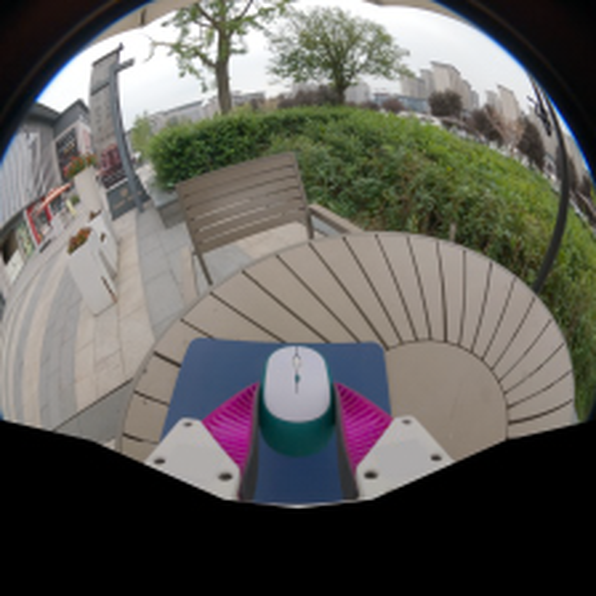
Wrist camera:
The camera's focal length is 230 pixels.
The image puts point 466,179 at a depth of 1.21 m.
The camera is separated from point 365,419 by 0.10 m.
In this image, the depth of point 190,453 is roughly 0.07 m.
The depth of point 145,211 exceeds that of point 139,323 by 1.83 m.
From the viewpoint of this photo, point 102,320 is 1.40 m away.
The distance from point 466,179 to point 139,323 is 2.59 m.
